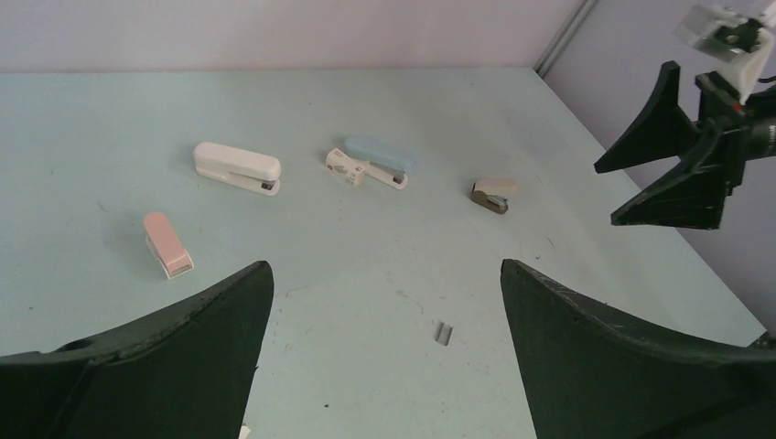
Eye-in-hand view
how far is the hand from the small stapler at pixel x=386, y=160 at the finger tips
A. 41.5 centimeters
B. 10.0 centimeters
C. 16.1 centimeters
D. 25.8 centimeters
A.
